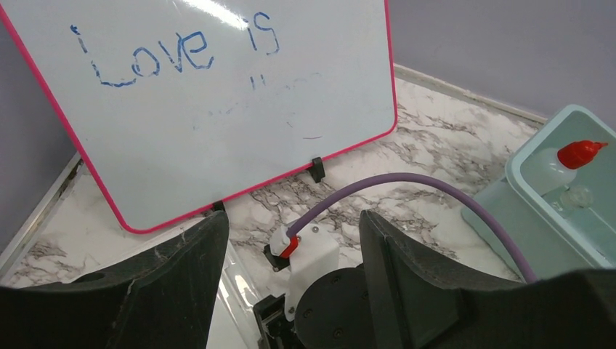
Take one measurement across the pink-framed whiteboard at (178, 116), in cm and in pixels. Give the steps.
Actual span ~ 43.4 cm
Opposite edges: (59, 116), (396, 116)
Span in the image = 396 - 59 = 337 px
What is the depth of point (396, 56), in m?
0.631
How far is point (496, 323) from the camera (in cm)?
4.9
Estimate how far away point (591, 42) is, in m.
0.518
